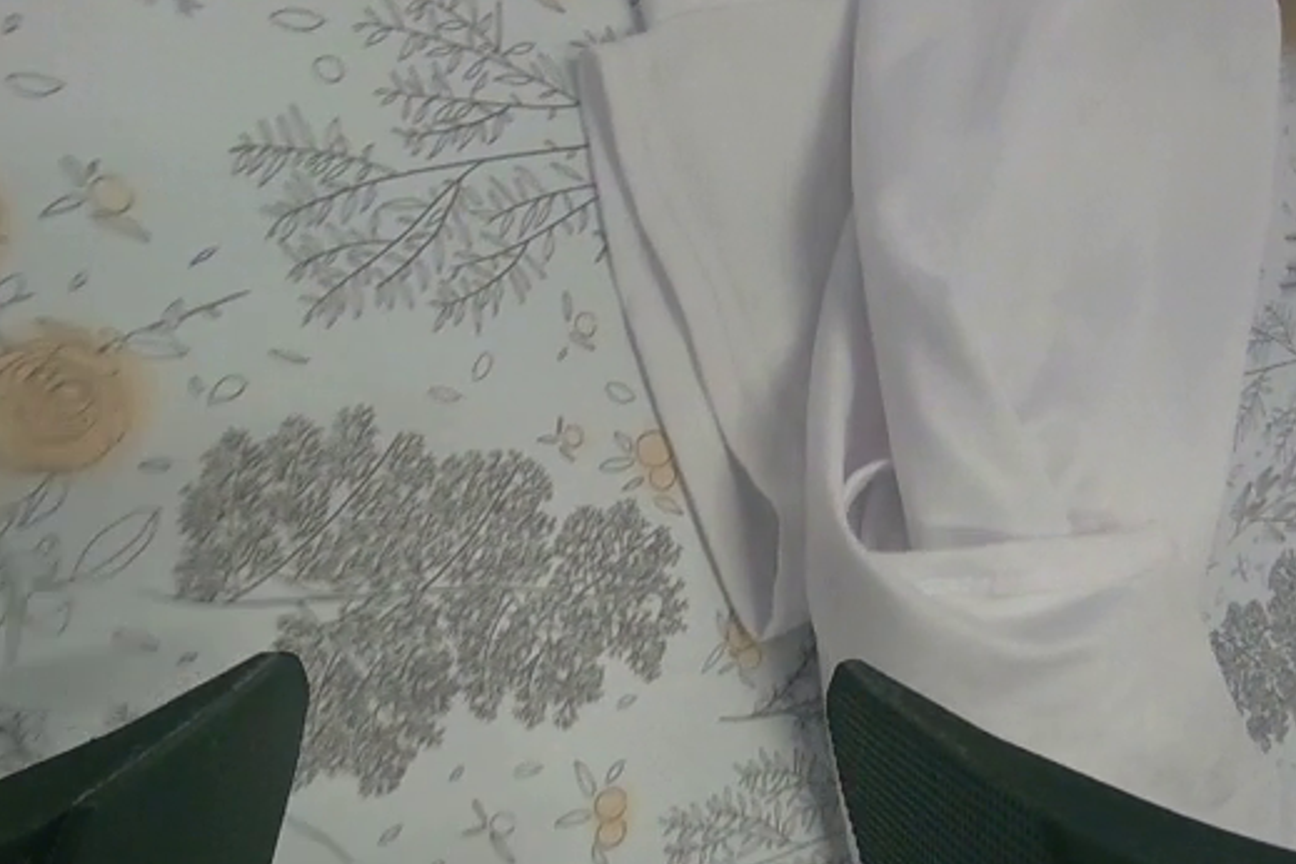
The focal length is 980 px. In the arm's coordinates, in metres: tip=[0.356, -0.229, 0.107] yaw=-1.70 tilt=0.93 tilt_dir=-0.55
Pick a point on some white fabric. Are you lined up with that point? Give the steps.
White fabric: pixel (967, 475)
Spot straight below the gripper: (375, 619)
Gap right in the image ≈ 0.144 m
Gap up in the image ≈ 0.035 m
Image right, in the arm's axes = (cos(yaw), sin(yaw)) = (cos(-1.70), sin(-1.70)) = (-0.129, -0.992)
Image up, in the arm's axes = (-sin(yaw), cos(yaw)) = (0.992, -0.129)
Move = gap right · image right + gap up · image up = 0.144 · (-0.129, -0.992) + 0.035 · (0.992, -0.129) = (0.016, -0.147) m
Goal = tip + move = (0.356, -0.229) + (0.016, -0.147) = (0.372, -0.376) m
Distance to move = √(0.016² + (-0.147)²) = 0.148 m
Lined up (within 0.02 m)? 0.148 ≥ 0.02, so no
